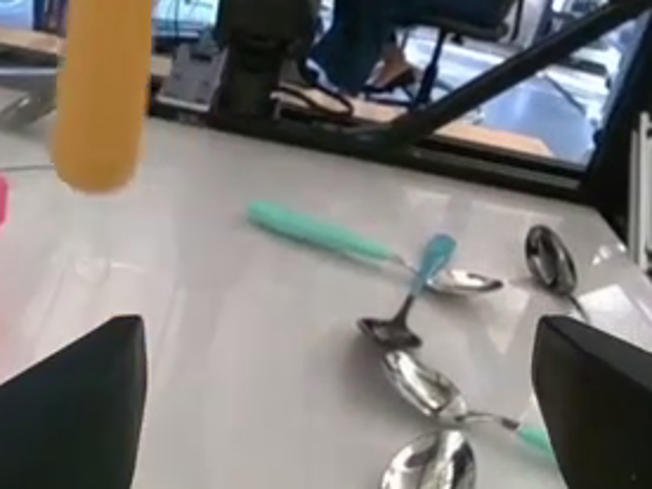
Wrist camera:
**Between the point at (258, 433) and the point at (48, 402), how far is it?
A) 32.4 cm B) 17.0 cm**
A)

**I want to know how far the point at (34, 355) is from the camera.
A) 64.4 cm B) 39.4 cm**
B)

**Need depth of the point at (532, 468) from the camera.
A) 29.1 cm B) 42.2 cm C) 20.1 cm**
B)

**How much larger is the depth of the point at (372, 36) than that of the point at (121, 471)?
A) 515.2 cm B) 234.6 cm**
B)

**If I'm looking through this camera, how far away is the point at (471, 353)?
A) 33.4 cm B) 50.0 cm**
B)

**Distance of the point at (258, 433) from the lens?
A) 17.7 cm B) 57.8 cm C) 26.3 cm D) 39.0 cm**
D)

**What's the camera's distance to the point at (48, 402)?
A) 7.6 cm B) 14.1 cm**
A)

